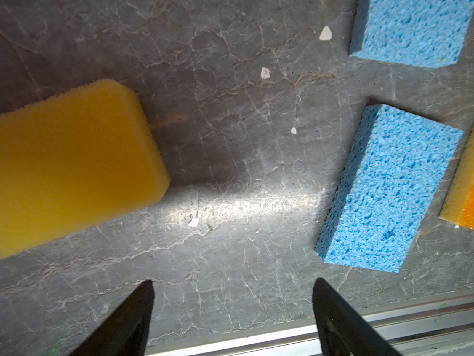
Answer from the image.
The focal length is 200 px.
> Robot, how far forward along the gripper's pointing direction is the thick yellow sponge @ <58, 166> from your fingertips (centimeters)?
Looks like 4.2 centimeters.
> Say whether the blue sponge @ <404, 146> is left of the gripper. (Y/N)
N
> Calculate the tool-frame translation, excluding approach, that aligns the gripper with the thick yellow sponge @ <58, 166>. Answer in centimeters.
It's 9.6 centimeters left and 4.3 centimeters up in the gripper's frame.
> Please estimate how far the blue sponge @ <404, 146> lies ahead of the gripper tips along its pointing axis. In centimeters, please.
About 8.0 centimeters, forward only.
